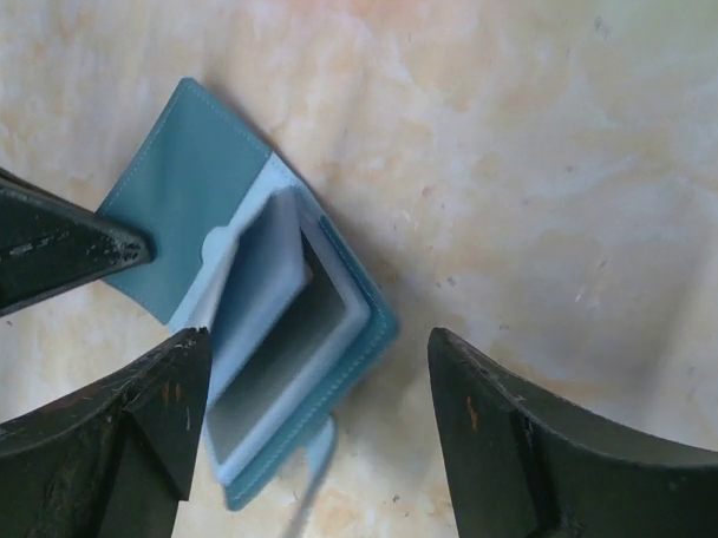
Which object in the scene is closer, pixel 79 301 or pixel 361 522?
pixel 361 522

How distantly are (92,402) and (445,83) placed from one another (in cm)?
14.4

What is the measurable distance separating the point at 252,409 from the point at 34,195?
132mm

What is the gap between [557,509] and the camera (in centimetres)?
6.8

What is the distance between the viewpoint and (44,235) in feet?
0.70

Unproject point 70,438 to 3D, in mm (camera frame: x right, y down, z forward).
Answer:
(-40, 24, 69)

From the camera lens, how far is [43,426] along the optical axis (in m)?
0.07

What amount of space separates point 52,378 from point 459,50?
305 millimetres

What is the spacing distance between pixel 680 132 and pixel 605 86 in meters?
0.02

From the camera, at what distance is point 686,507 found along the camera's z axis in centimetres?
4.9

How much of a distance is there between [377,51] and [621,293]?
0.12 m

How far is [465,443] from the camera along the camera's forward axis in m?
0.11

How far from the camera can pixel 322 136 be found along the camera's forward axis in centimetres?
20.0

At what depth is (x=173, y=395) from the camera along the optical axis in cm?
11.0

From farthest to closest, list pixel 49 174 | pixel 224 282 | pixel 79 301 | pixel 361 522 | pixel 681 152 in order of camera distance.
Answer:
1. pixel 49 174
2. pixel 79 301
3. pixel 224 282
4. pixel 361 522
5. pixel 681 152

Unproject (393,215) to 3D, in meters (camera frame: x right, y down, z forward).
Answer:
(0.012, -0.019, 0.183)

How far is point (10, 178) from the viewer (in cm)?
21.4

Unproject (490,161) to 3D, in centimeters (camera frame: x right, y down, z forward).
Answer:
(4.1, -3.4, 16.4)

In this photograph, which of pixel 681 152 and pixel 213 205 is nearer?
pixel 681 152

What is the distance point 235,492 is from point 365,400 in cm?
6.1

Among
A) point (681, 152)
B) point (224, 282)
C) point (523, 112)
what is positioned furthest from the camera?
point (224, 282)

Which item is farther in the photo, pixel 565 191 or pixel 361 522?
pixel 361 522

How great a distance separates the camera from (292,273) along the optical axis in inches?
7.21
